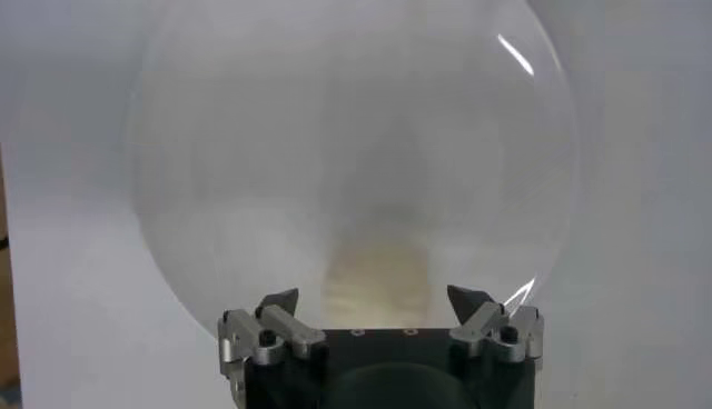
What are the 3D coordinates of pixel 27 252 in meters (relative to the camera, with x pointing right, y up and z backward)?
(-0.227, -0.028, -0.248)

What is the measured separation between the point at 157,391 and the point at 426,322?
8.23 inches

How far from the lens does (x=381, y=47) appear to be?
0.257m

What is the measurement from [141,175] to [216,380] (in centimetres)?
16.0

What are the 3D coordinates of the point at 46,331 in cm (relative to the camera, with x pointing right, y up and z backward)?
(-22.0, -8.5, -25.5)

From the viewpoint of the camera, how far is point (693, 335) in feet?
1.085

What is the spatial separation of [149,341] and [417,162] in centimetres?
23.6

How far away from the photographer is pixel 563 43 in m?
0.280

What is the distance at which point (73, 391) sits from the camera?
262mm

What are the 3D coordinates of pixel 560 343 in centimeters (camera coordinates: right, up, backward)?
(17.3, -11.4, -31.3)

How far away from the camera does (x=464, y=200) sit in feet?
0.916

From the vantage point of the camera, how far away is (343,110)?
0.854 feet

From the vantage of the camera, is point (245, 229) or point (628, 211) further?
point (628, 211)

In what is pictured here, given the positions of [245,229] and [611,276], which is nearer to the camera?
[245,229]

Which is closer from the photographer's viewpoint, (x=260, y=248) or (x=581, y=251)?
(x=260, y=248)

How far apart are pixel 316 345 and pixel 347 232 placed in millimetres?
130

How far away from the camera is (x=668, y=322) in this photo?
32.5 centimetres

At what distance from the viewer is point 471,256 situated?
0.933ft

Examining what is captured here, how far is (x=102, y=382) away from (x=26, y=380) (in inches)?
1.95

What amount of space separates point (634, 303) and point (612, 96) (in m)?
0.180

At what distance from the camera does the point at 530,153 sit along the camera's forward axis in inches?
10.85
